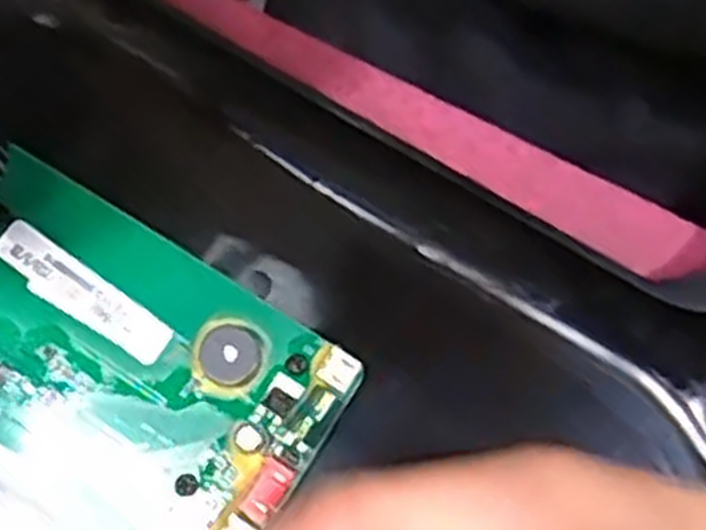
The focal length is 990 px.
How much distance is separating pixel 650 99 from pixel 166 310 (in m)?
0.215

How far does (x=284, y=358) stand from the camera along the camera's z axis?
0.234 m

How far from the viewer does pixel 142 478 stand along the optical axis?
228 millimetres

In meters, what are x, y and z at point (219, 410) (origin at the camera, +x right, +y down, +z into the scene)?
(-0.031, 0.034, 0.231)

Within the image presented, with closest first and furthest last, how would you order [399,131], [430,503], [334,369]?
[430,503], [334,369], [399,131]

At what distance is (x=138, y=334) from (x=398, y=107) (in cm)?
8.7

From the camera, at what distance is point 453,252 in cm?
24.4

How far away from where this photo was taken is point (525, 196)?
250mm

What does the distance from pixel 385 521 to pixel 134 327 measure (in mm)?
107

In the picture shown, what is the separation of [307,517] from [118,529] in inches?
3.53

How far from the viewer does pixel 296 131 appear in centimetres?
25.1

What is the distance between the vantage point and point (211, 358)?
0.750ft

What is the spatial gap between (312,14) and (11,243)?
8.07 inches

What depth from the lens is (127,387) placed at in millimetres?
232

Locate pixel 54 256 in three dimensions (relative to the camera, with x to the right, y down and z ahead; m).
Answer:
(-0.073, -0.002, 0.239)

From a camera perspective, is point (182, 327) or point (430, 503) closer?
point (430, 503)

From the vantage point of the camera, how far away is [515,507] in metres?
0.147

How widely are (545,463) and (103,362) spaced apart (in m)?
0.120

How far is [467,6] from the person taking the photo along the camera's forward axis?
383 mm

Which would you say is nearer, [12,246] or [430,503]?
[430,503]

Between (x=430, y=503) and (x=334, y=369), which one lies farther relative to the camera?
(x=334, y=369)

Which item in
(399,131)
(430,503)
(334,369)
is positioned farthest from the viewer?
(399,131)

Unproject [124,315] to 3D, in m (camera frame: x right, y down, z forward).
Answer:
(-0.055, 0.012, 0.237)
